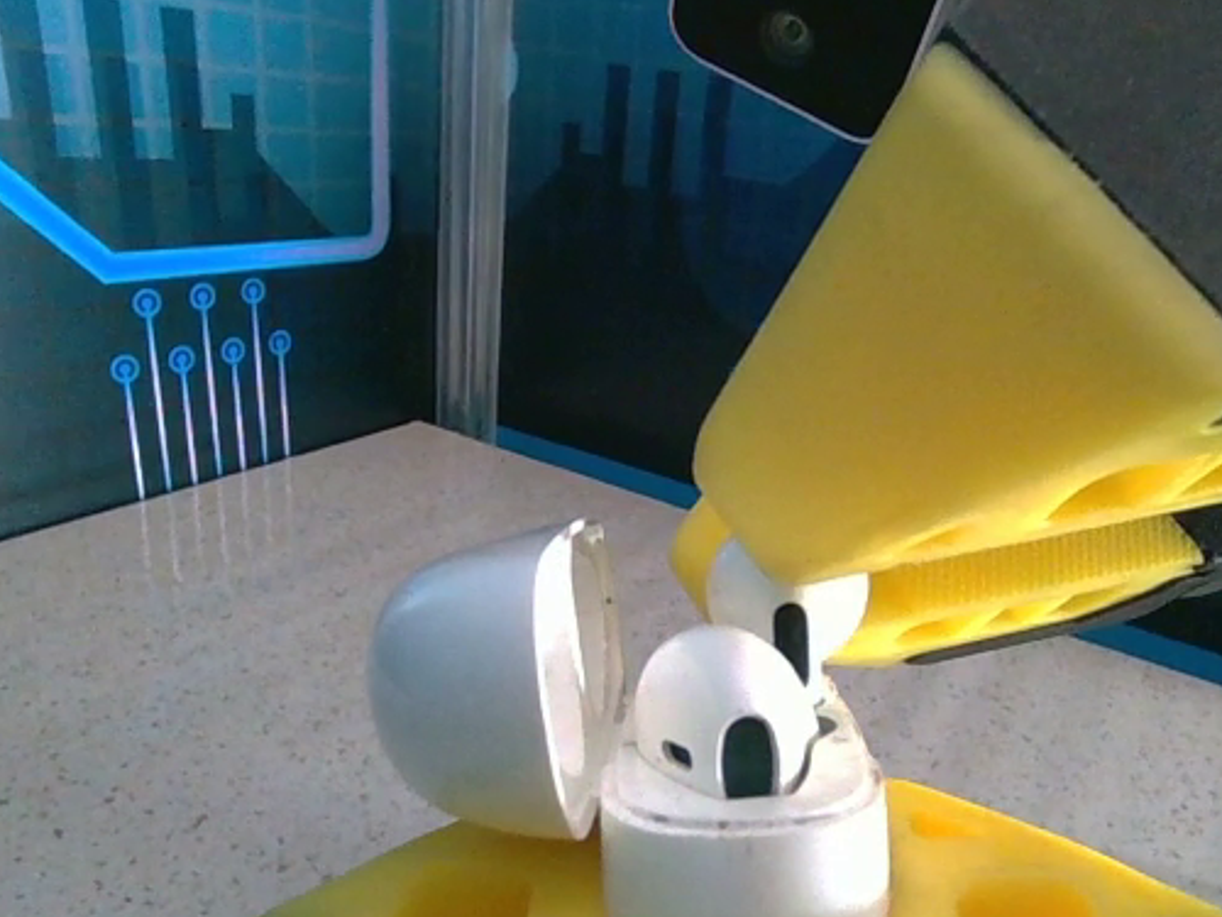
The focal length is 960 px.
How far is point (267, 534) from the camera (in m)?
0.586
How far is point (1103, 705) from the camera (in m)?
0.517
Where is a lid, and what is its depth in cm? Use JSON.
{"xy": [494, 678], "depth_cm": 6.0}
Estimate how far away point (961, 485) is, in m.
0.070
